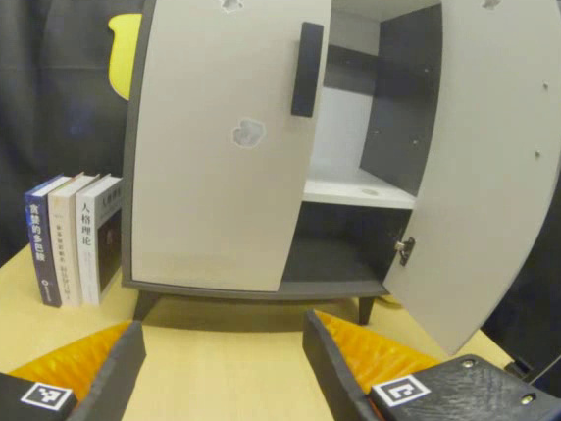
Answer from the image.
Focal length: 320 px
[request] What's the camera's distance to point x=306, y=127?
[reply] about 17.4 cm
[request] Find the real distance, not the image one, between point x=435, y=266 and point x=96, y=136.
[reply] about 38.4 cm
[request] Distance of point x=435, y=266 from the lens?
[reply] about 19.9 cm
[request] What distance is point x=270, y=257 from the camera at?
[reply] about 20.5 cm
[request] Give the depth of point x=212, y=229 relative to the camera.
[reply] about 18.7 cm
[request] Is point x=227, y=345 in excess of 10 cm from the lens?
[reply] yes
